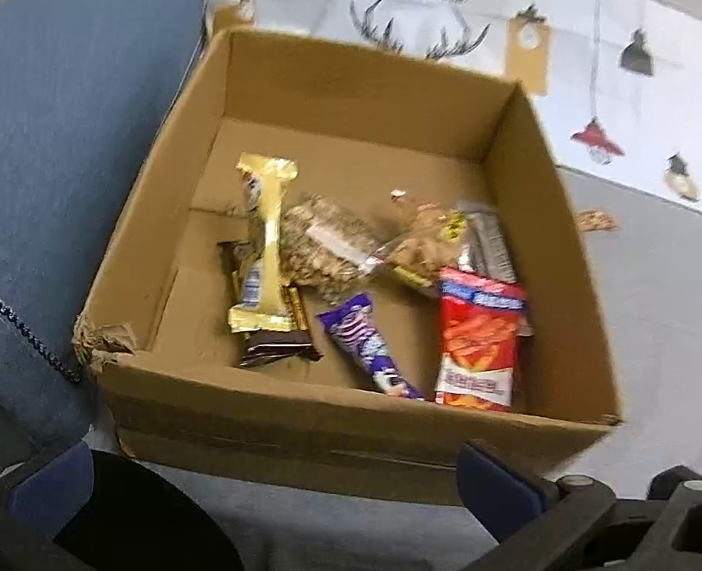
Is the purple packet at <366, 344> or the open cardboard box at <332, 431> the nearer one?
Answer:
open cardboard box
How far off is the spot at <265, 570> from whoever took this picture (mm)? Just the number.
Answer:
349
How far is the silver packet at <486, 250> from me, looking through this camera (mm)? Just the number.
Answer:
444
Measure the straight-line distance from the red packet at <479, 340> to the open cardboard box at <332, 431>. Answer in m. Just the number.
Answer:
0.141
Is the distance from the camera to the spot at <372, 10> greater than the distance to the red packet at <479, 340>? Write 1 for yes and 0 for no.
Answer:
1
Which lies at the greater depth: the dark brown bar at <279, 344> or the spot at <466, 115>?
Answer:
spot at <466, 115>
